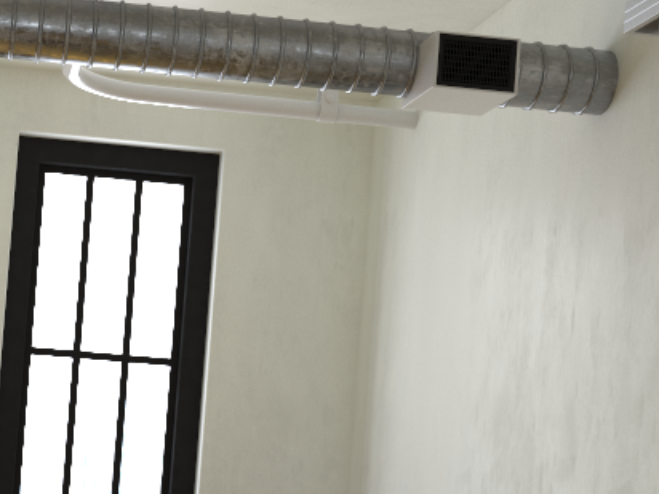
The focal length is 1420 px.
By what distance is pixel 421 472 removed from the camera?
374 inches

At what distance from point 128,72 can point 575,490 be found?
5126mm

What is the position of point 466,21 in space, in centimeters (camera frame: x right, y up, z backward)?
(81, 139, -939)

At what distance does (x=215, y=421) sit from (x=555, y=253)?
3.82 metres

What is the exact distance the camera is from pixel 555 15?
8.28 metres

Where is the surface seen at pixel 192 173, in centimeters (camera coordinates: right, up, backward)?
(-107, 58, -1125)

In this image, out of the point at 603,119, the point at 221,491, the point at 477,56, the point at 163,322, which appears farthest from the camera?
the point at 163,322

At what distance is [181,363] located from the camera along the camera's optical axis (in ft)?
36.2

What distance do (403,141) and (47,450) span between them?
29.8 feet

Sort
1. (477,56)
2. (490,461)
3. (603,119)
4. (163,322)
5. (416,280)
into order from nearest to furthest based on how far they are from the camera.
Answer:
(477,56) < (603,119) < (490,461) < (416,280) < (163,322)

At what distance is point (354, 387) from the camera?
11.2 meters

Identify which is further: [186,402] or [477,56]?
[186,402]

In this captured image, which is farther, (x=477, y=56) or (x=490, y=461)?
(x=490, y=461)

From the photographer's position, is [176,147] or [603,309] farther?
[176,147]

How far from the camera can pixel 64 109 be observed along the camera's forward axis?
10.9m

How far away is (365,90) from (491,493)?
2537 millimetres

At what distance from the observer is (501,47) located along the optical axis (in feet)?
23.1

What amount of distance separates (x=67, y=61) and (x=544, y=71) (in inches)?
91.0

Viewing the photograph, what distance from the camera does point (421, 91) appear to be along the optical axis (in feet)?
23.2

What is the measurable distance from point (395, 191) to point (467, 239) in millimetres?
1650

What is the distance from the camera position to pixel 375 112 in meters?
10.4

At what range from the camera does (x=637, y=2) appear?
13.7ft

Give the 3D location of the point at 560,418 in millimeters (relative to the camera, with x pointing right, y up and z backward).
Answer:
(1154, -885, -7573)
